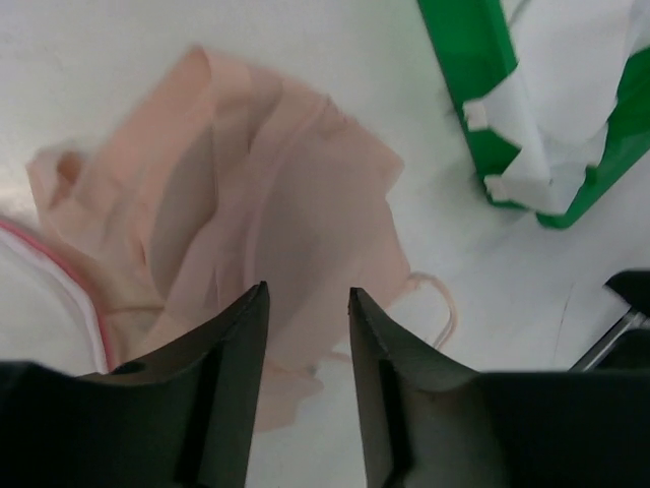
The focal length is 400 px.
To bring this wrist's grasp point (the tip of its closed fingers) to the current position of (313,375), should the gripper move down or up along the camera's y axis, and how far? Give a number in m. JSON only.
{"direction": "down", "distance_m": 0.066}

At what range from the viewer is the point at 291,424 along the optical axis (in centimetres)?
25.5

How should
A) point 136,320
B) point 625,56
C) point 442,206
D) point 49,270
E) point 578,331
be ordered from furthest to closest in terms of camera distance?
point 578,331 → point 625,56 → point 442,206 → point 136,320 → point 49,270

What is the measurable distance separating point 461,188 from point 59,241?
0.264 meters

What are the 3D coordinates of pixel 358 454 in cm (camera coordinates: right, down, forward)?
(2.5, 14.9, 28.3)

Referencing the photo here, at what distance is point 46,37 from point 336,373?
0.791ft

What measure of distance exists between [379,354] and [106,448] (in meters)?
0.053

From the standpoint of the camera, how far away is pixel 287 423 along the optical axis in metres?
0.253

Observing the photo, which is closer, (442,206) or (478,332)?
(442,206)

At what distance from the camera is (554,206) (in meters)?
0.261

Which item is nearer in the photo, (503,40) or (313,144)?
(313,144)

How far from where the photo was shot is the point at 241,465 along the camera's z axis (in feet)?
0.341

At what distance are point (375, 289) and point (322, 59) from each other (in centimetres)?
14.7

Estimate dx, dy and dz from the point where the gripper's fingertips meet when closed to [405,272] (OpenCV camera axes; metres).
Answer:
(0.065, 0.001, 0.136)

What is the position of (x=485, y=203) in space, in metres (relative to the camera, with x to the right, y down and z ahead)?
(0.132, -0.035, 0.321)

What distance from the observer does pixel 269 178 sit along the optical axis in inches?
6.80

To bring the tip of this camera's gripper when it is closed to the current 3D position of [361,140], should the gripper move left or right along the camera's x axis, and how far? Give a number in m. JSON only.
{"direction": "right", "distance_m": 0.025}

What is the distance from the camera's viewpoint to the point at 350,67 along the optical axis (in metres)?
0.251

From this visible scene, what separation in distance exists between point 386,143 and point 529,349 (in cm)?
24.4

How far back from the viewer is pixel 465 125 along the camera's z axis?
0.289m

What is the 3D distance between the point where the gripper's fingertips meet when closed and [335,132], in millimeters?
81

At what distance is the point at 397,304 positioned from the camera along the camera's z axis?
28.7cm

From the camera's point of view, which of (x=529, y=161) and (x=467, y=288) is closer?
(x=529, y=161)

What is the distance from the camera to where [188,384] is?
0.064m

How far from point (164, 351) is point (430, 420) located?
61 mm

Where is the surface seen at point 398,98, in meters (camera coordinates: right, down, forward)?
(0.051, -0.101, 0.271)

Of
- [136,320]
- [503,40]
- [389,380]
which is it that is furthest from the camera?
[503,40]
